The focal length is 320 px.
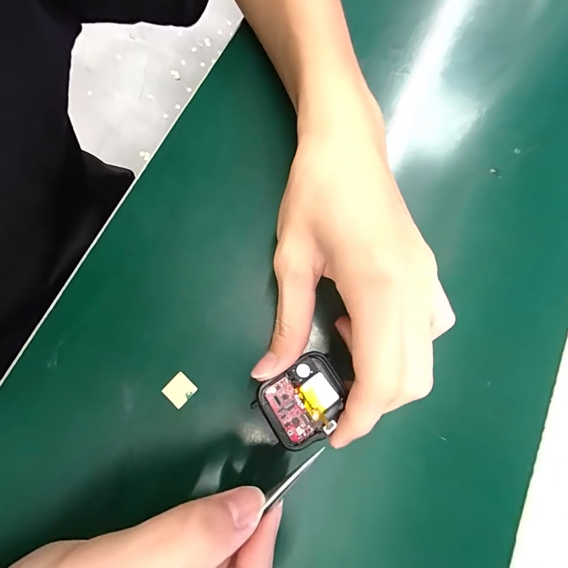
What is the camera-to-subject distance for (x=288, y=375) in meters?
0.168

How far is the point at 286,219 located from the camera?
16.4cm

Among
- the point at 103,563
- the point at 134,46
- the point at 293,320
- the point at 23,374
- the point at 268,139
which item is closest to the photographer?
the point at 103,563

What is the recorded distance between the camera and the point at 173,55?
1199 millimetres

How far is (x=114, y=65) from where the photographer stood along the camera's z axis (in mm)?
1131

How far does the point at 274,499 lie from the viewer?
13.6cm

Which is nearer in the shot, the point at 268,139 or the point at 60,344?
the point at 60,344

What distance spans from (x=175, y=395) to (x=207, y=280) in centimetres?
7.4

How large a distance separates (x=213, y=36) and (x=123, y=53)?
1.105 ft

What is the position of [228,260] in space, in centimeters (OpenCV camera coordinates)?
(-3.7, -1.5, 21.3)

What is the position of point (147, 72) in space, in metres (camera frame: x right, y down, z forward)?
(-0.500, -0.776, 1.160)

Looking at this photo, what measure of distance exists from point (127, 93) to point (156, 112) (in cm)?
10.4

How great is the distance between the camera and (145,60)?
3.803 ft

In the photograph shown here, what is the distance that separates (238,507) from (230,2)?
1381 millimetres

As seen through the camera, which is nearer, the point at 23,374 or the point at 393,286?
the point at 393,286

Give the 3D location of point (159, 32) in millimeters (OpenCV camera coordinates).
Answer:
(-465, -944, 1186)

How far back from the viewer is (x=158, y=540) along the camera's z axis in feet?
0.361

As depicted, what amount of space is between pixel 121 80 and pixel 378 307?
4.451ft

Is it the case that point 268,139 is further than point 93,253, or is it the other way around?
point 268,139

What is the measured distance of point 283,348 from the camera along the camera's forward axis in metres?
0.162

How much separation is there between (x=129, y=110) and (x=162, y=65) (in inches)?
9.39

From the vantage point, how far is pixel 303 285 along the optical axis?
0.162 metres

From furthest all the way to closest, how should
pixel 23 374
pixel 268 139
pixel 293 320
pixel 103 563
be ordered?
pixel 268 139 > pixel 23 374 > pixel 293 320 > pixel 103 563
